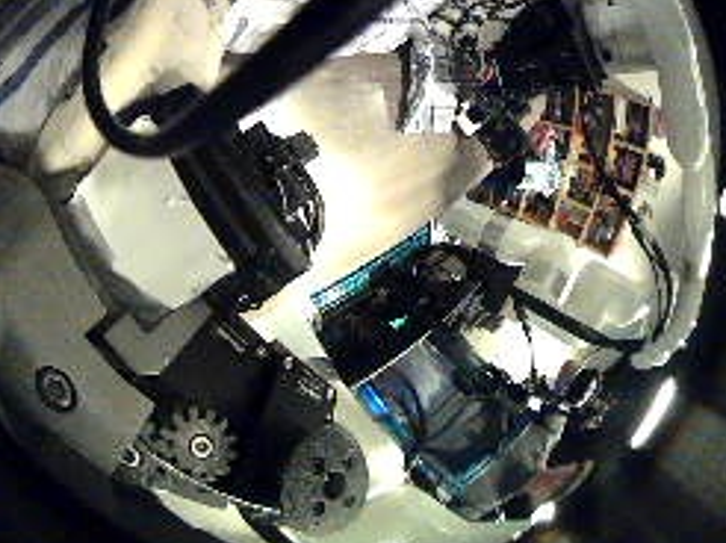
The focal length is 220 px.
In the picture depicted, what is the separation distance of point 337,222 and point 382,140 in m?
0.106

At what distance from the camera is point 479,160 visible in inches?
14.46

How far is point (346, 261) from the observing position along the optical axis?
0.975 feet

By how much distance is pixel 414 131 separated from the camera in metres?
0.226

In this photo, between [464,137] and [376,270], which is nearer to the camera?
[464,137]

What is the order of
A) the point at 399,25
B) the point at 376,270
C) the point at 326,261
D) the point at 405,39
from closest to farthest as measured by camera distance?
the point at 399,25 → the point at 405,39 → the point at 326,261 → the point at 376,270

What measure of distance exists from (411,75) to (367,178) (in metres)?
0.129

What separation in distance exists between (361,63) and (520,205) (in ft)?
8.872

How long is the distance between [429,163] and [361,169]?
12.0cm

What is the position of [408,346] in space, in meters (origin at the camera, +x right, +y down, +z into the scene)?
(0.090, 0.151, 0.458)

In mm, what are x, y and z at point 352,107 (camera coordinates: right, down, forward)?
(-6, -150, 170)

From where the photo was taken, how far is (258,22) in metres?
0.068

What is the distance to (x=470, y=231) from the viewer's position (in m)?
0.474

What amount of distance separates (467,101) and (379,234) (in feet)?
0.733

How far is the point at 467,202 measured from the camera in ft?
1.619

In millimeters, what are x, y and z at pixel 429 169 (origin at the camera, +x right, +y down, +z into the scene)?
(98, -136, 290)

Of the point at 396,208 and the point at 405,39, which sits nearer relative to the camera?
the point at 405,39

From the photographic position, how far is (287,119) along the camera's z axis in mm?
145

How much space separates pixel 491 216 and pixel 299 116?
0.448 m

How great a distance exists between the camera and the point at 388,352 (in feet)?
1.556

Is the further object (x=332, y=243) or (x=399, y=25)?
(x=332, y=243)

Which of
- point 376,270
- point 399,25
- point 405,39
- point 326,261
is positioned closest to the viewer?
point 399,25

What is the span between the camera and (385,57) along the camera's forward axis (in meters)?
0.153
